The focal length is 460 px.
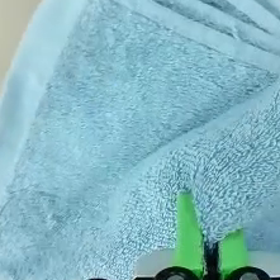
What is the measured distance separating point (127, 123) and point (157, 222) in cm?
4.8

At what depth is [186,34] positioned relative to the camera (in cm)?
18.3

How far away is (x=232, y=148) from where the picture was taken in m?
0.15

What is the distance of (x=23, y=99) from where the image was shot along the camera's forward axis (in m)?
0.20

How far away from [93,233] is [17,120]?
0.197 feet

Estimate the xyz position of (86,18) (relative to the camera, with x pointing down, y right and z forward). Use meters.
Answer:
(-0.050, -0.023, 0.187)

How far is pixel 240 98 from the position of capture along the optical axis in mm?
184

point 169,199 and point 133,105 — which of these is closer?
point 169,199

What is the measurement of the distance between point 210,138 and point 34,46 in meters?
0.09

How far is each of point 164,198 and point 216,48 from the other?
6.6 centimetres

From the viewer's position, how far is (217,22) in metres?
0.18

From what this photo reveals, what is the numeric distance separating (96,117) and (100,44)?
0.03 metres

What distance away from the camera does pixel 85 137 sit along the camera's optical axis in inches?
7.70

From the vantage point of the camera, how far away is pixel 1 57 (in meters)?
0.26

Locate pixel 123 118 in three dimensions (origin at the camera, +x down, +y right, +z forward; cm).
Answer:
(-0.9, -0.7, 19.2)

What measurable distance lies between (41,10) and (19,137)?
0.185ft

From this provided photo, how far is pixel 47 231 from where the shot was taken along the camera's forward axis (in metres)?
0.20

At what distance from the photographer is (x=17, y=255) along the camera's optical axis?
206 mm

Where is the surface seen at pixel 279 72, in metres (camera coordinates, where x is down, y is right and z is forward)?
(-0.027, 0.056, 0.178)
